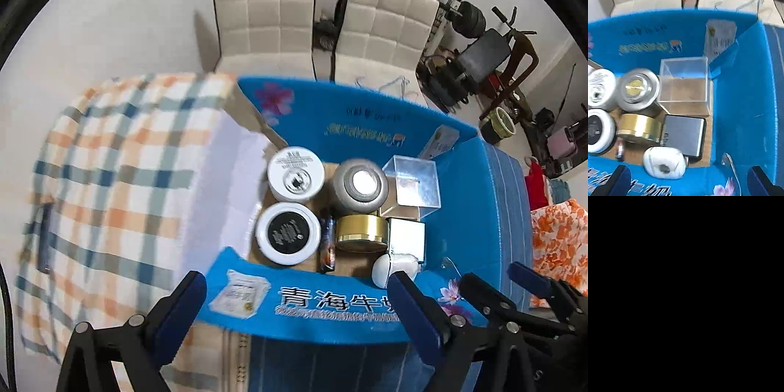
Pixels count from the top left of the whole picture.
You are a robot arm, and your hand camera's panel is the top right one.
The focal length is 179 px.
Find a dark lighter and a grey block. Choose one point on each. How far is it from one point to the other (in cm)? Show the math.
Dark lighter: pixel (619, 151), depth ≈ 23.0 cm
Grey block: pixel (685, 135), depth ≈ 21.3 cm
Offset in the image plane ≈ 9.5 cm
Depth offset = 23.0 - 21.3 = 1.7 cm
Total distance = sqrt(offset in the image plane^2 + depth offset^2) = sqrt(9.5^2 + 1.7^2) = 9.7 cm
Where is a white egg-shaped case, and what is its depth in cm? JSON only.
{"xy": [664, 163], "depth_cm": 19.2}
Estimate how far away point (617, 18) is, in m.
0.167
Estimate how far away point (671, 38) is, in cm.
19.3
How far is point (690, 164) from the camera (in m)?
0.228
